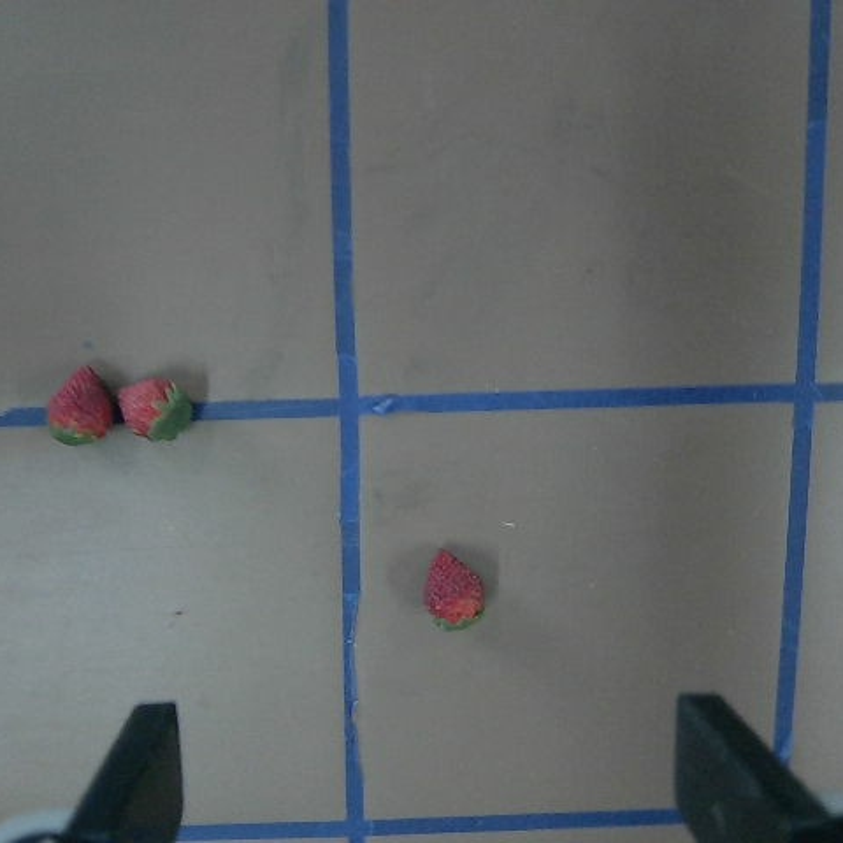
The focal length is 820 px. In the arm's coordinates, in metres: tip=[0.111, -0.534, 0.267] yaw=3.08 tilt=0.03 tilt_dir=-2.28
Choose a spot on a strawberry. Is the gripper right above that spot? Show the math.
Strawberry: at (453, 587)
Where the gripper would land: (380, 493)
Gap right in the picture ~ 0.035 m
Gap up in the picture ~ -0.045 m
Picture right, in the arm's axes = (cos(yaw), sin(yaw)) = (cos(3.08), sin(3.08)) = (-0.998, 0.062)
Picture up, in the arm's axes = (-sin(yaw), cos(yaw)) = (-0.062, -0.998)
Move = gap right * picture right + gap up * picture up = 0.035 * (-0.998, 0.062) + (-0.045) * (-0.062, -0.998) = (-0.032, 0.047) m
Target = tip + move = (0.111, -0.534) + (-0.032, 0.047) = (0.079, -0.487) m
Length of the move = sqrt((-0.032)**2 + 0.047**2) = 0.057 m
Lined up (within 0.02 m)? 0.057 >= 0.02, so no
